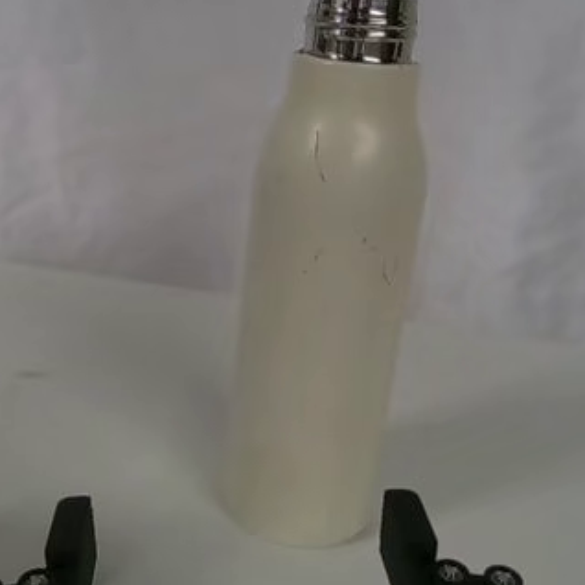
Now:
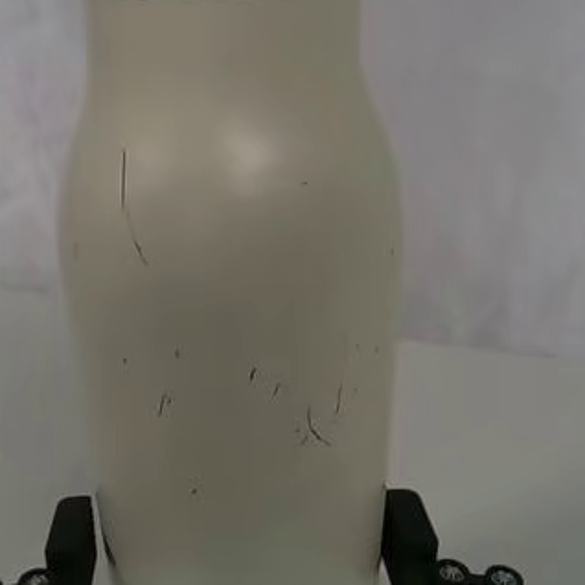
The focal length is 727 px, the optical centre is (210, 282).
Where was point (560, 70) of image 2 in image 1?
[465, 127]
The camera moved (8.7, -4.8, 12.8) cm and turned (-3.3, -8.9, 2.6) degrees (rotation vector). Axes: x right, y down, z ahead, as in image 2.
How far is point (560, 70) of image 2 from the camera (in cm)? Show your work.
Match in image 1: (465, 127)
Lens distortion: small
Without the rotation = (465, 127) rotated by (3.3, 8.9, -2.6) degrees = (596, 55)
Disparity in x = 596 - 560 = 36 px
Pixels from centre = 596 - 210 = 386 px
Depth = (focal length * move right - pixels from centre * move ahead) / disparity = (727 * 8.7 - 386 * 12.8) / 36 = (6324.9 - 4940.8) / 36 = 1384.1 / 36 = 38.4 cm
